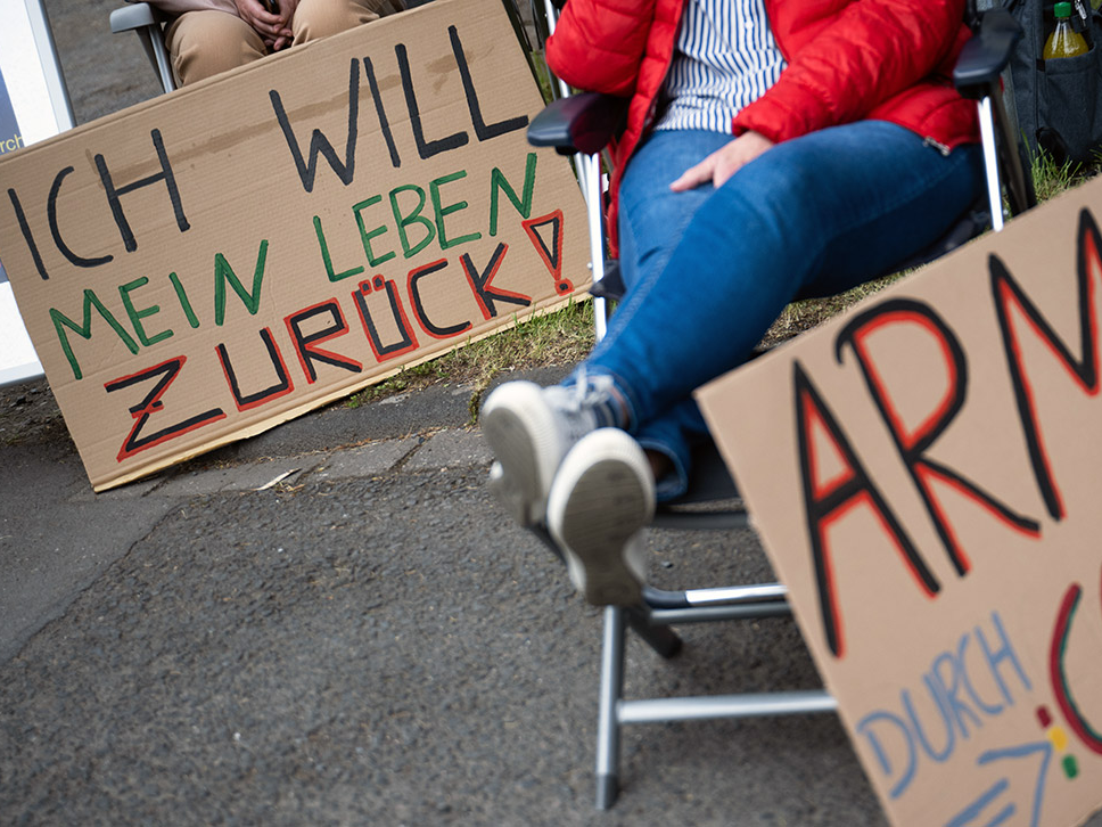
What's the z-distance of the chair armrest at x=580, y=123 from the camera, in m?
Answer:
2.705
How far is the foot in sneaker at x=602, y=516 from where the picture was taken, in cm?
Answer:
204.5
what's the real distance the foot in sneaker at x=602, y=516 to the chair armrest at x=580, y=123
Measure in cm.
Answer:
90.4
